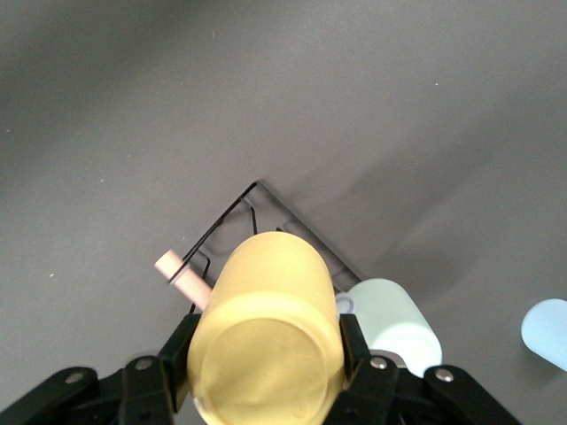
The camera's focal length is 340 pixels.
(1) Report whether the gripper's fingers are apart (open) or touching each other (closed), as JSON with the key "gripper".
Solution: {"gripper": "open"}
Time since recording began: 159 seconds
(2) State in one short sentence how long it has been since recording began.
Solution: It has been 159 seconds since recording began.
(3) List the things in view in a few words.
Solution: Yellow cup, mint cup, black wire rack, pink cylindrical object, pale blue object, black gripper
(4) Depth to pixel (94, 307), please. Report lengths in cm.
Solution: 41.1
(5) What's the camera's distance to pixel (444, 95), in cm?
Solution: 38.3
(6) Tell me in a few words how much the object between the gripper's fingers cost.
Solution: Can't tell from the photo.
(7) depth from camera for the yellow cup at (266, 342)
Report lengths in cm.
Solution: 12.7
